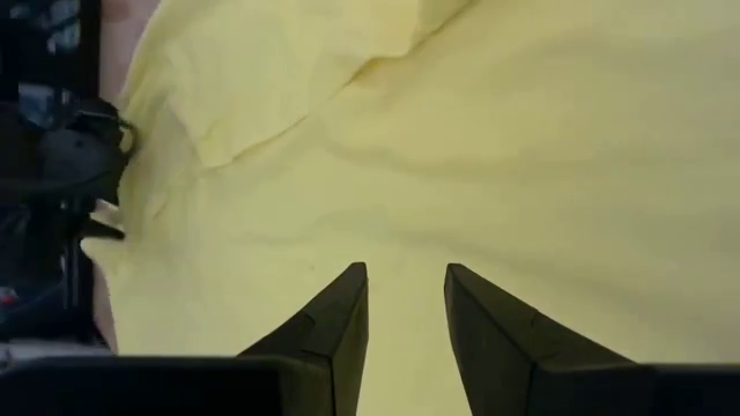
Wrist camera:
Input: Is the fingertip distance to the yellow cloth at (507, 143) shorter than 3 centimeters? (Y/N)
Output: N
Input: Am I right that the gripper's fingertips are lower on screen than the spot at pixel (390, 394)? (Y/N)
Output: N
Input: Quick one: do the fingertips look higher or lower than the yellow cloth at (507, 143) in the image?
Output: lower
